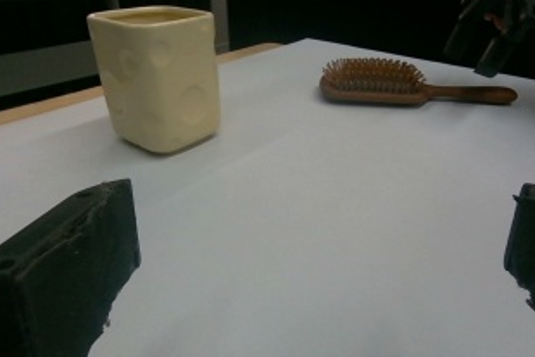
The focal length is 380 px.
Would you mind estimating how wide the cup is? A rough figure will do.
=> 10 cm
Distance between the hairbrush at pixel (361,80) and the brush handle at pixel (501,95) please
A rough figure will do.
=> 18 cm
